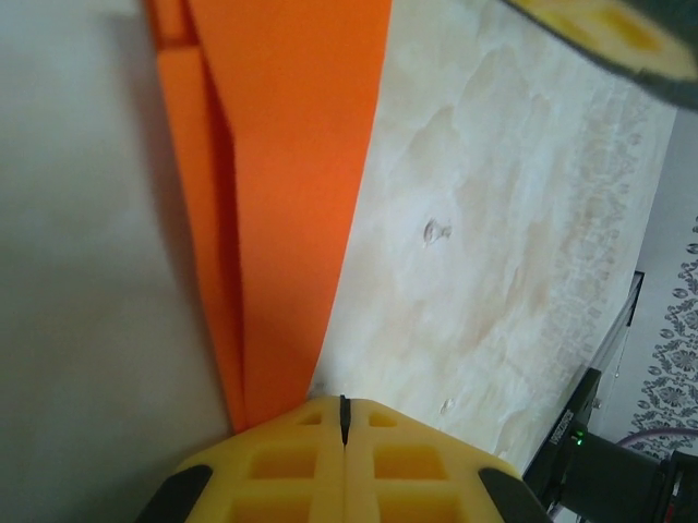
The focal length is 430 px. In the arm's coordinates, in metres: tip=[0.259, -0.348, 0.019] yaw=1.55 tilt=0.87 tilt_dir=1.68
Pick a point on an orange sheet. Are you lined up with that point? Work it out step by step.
Orange sheet: pixel (273, 78)
Going straight down, the gripper lands at: (328, 411)
Offset right in the image ≈ -0.015 m
Offset up in the image ≈ 0.068 m
Image right, in the arm's axes = (cos(yaw), sin(yaw)) = (cos(1.55), sin(1.55)) = (0.021, 1.000)
Image up, in the arm's axes = (-sin(yaw), cos(yaw)) = (-1.000, 0.021)
Move = offset right × image right + offset up × image up = -0.015 × (0.021, 1.000) + 0.068 × (-1.000, 0.021) = (-0.068, -0.014) m
New position = tip + move = (0.259, -0.348) + (-0.068, -0.014) = (0.191, -0.362) m
Distance to move = √((-0.068)² + (-0.014)²) = 0.069 m
Lined up (within 0.02 m)? 0.069 ≥ 0.02, so no
